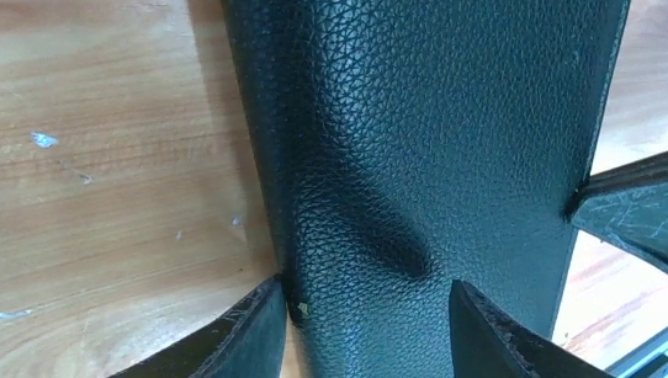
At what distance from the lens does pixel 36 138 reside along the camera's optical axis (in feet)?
0.343

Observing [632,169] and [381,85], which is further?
[632,169]

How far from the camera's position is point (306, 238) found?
0.131 m

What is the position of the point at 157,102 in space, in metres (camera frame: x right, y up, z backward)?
(-0.036, 0.018, -0.114)

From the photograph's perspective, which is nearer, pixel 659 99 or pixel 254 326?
pixel 254 326

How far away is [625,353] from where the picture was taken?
40.7 cm

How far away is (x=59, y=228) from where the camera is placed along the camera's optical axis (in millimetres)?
114

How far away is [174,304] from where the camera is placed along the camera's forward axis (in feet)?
0.454

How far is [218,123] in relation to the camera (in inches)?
4.86

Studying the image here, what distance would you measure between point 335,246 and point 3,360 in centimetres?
7.8

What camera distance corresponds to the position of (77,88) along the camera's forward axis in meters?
0.105

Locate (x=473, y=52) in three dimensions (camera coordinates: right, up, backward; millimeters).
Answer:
(34, 33, -128)

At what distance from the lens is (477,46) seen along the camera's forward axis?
12.8 cm

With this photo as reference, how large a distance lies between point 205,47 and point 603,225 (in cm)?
13.5

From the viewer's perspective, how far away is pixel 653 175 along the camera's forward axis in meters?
0.162

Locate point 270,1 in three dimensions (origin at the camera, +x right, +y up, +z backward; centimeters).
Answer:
(-1.2, 3.5, -10.3)

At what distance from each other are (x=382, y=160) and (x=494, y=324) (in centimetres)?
4.7

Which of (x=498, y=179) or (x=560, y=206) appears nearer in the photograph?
(x=498, y=179)

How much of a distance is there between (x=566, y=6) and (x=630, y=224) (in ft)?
0.250

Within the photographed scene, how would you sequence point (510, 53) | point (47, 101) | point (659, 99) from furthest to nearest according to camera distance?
point (659, 99) > point (510, 53) > point (47, 101)

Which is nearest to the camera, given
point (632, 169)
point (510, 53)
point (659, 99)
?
point (510, 53)

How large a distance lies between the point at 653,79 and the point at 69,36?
0.230 m
